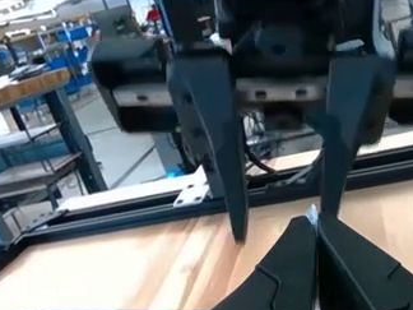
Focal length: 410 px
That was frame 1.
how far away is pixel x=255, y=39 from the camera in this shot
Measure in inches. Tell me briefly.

Roughly 7.4 in.

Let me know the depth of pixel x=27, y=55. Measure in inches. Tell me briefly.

I'd estimate 185.7 in.

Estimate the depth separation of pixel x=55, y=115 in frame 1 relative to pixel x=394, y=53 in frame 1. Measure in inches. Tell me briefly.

71.9 in more distance.

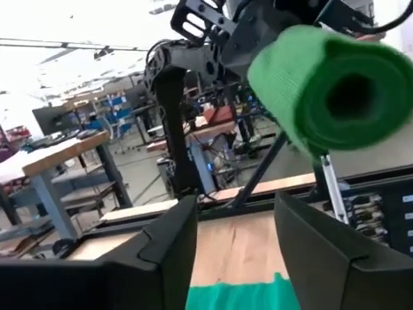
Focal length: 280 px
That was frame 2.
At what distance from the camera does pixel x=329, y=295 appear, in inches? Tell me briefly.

It's roughly 2.6 in from the lens.

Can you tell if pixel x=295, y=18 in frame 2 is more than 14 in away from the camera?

Nope.

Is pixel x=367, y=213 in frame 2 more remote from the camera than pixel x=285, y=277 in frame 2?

Yep.

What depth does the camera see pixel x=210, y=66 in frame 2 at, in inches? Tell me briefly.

Close to 14.5 in.

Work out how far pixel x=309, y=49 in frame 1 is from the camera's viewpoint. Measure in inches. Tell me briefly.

About 7.3 in.

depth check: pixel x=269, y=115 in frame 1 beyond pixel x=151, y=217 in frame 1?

Nope.

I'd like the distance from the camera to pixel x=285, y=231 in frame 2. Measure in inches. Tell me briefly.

That's 3.7 in.

